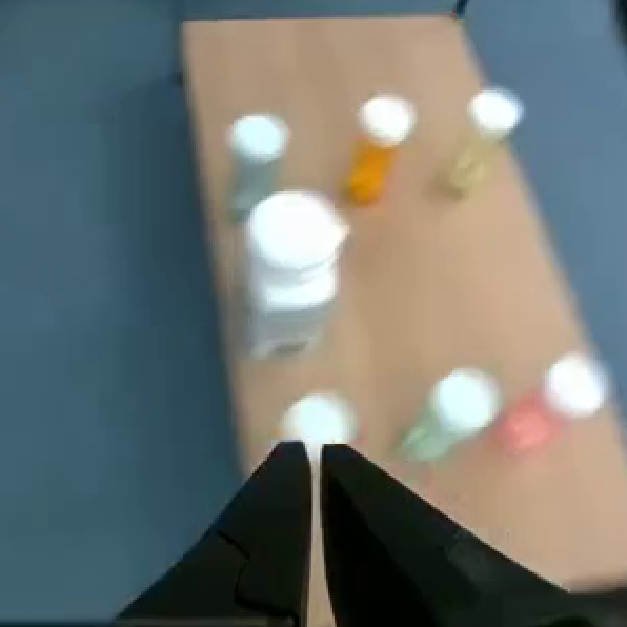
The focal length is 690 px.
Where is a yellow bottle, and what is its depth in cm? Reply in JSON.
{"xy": [493, 106], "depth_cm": 36.2}
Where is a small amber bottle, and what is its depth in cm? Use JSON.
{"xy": [386, 112], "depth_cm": 35.7}
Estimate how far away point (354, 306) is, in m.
0.375
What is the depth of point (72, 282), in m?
0.415
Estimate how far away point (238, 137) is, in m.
0.338
